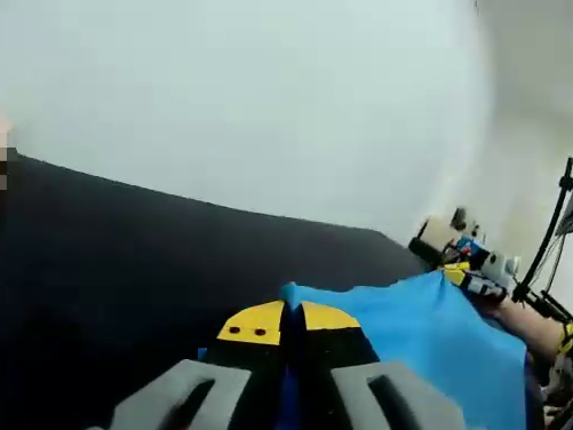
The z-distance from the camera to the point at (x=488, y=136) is 168.6 cm.
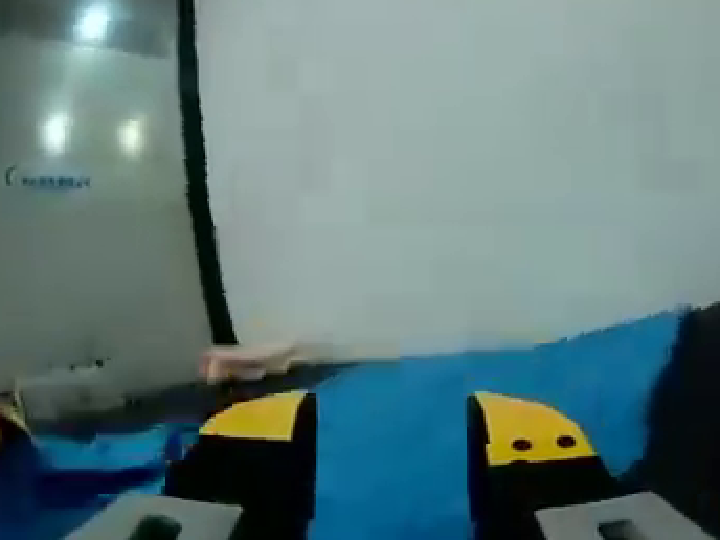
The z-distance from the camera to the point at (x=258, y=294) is 107.5 cm.
